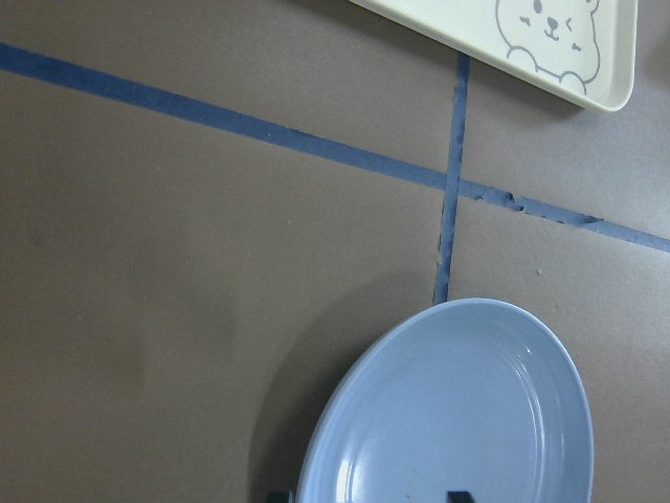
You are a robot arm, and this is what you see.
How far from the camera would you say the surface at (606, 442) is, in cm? 34.2 cm.
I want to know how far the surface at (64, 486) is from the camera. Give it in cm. Maybe 18.4 cm.
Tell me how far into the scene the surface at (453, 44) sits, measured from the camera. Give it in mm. About 272 mm.
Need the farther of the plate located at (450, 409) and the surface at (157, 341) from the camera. the plate located at (450, 409)
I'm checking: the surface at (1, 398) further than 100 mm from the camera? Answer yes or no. yes
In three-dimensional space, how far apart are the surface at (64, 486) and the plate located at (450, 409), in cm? About 18.7 cm.
